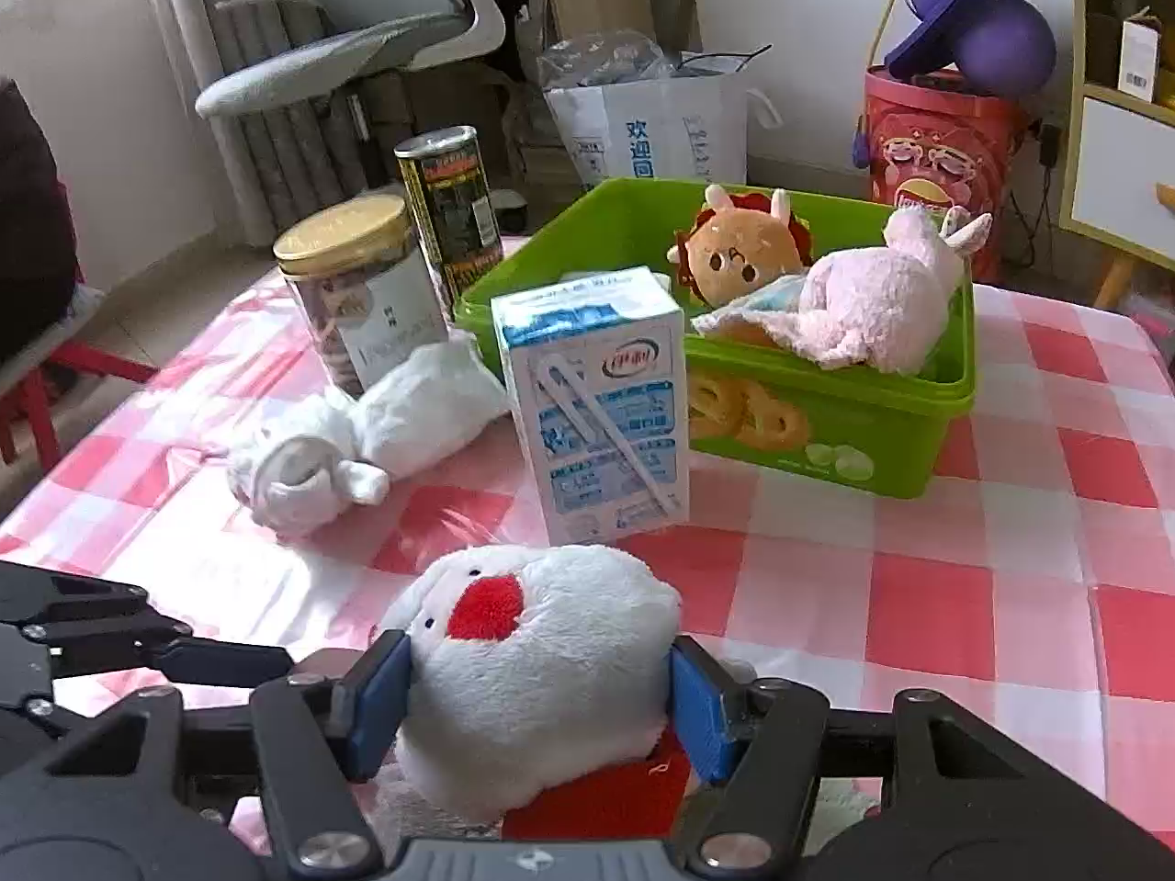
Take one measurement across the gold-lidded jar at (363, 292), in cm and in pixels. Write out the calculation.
Physical size ≈ 7.5 cm
Edges: (306, 318), (425, 264)
Size in pixels = √((425 − 306)² + (318 − 264)²) = 131 px
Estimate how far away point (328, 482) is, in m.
0.297
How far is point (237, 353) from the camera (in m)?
0.512
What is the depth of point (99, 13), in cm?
110.7
